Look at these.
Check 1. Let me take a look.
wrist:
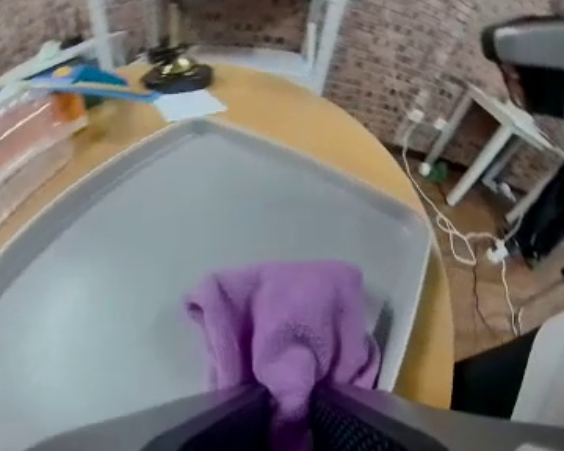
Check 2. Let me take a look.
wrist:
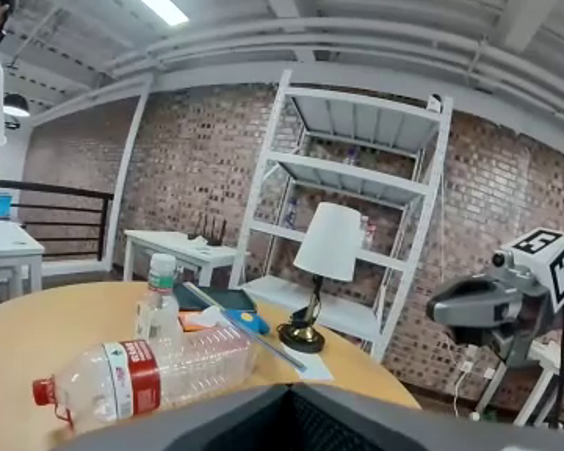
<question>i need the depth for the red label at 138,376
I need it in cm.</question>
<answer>About 22.9 cm.</answer>
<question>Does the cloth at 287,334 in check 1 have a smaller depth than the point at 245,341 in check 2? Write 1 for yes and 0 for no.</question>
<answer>1</answer>
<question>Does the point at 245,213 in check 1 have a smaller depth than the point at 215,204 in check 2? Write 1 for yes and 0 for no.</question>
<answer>1</answer>
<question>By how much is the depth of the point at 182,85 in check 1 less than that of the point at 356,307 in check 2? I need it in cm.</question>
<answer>121.5 cm.</answer>
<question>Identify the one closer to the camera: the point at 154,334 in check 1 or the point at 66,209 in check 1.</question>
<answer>The point at 154,334 in check 1.</answer>
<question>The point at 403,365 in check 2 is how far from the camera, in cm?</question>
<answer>About 150.2 cm.</answer>
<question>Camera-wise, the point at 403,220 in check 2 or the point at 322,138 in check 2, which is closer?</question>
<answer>The point at 403,220 in check 2.</answer>
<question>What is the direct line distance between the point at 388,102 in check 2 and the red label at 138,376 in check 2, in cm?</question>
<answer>About 144.3 cm.</answer>
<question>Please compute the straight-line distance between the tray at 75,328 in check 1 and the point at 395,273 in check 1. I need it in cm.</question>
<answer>About 20.4 cm.</answer>
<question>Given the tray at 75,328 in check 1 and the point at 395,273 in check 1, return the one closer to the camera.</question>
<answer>The tray at 75,328 in check 1.</answer>
